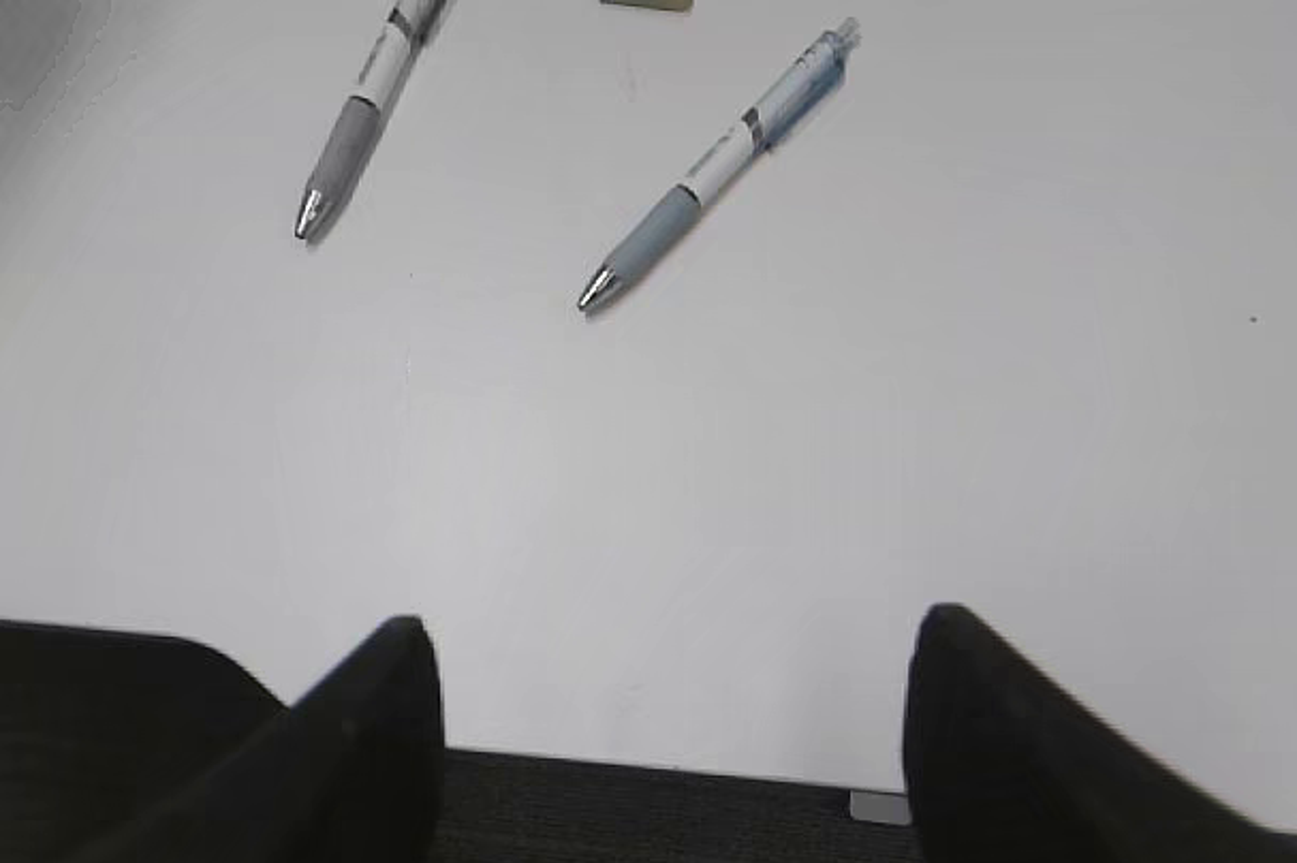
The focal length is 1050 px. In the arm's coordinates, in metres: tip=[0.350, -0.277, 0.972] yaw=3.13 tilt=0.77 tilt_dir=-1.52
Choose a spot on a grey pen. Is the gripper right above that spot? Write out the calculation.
Grey pen: pixel (819, 69)
Spot straight below the gripper: (704, 783)
Gap right in the image ≈ 0.043 m
Gap up in the image ≈ 0.237 m
Image right, in the arm's axes = (cos(yaw), sin(yaw)) = (cos(3.13), sin(3.13)) = (-1.000, 0.012)
Image up, in the arm's axes = (-sin(yaw), cos(yaw)) = (-0.012, -1.000)
Move = gap right · image right + gap up · image up = 0.043 · (-1.000, 0.012) + 0.237 · (-0.012, -1.000) = (-0.046, -0.236) m
Goal = tip + move = (0.350, -0.277) + (-0.046, -0.236) = (0.304, -0.513) m
Length of the move = √((-0.046)² + (-0.236)²) = 0.240 m
Lined up (within 0.02 m)? 0.240 ≥ 0.02, so no
